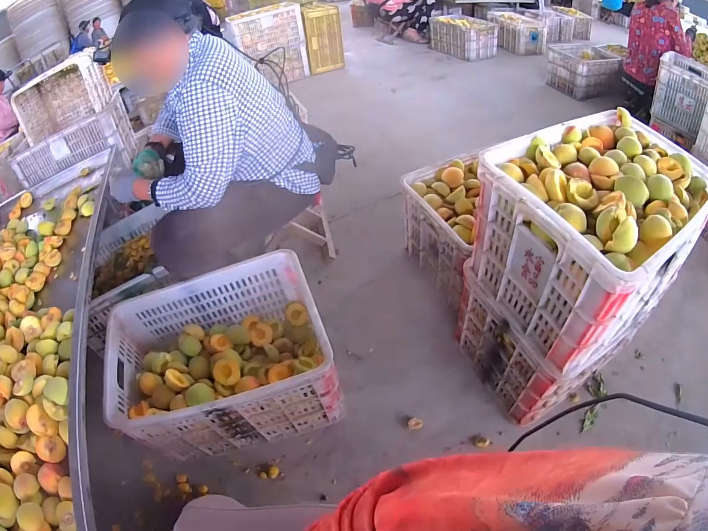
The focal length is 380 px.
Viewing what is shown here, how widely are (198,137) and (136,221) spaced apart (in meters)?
0.617

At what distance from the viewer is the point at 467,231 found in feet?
3.044

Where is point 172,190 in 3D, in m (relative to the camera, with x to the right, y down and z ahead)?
(-0.438, -0.178, 0.835)

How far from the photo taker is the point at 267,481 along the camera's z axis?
0.818m

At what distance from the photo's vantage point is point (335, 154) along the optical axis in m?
1.112

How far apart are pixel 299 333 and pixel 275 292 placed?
126 millimetres

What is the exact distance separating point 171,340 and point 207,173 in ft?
1.615

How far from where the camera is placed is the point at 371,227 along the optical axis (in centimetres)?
143.4

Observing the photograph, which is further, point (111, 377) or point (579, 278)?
point (111, 377)

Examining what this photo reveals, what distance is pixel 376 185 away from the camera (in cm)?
160.9

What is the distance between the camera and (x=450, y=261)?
960 millimetres

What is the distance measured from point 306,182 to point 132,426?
77.4 cm

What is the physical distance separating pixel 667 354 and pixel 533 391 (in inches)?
22.17

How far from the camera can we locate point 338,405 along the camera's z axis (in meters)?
0.898

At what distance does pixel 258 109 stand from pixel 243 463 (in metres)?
0.847

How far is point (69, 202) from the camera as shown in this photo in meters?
0.984

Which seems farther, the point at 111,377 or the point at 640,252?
the point at 111,377

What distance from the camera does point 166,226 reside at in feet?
2.850

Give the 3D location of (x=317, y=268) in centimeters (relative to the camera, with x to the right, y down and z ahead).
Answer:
(-12.1, 1.1, 127.8)

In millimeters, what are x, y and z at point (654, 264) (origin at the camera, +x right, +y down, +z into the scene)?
(447, 7, 437)
